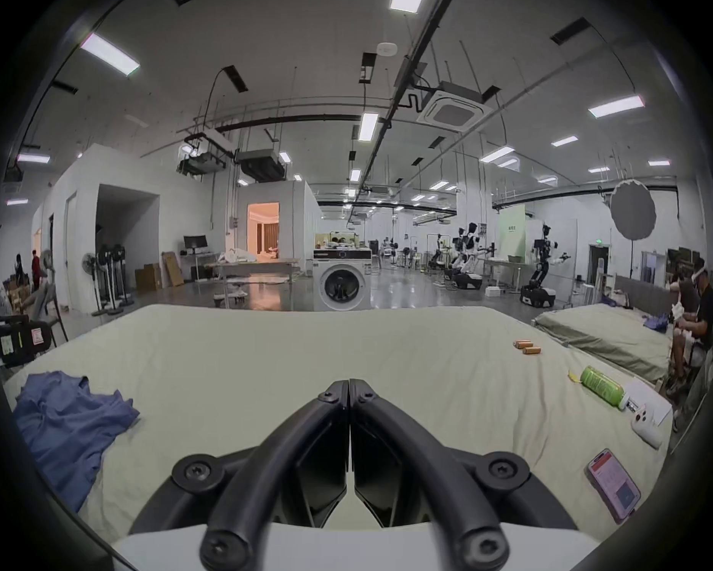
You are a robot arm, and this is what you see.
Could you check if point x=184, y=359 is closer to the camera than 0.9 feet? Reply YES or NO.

NO

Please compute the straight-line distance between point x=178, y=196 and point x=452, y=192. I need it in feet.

32.2

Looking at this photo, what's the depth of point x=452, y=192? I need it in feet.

26.6

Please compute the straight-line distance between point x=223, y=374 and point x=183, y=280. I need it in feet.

19.1

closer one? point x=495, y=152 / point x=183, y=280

point x=495, y=152

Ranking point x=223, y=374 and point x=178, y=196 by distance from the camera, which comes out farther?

point x=178, y=196

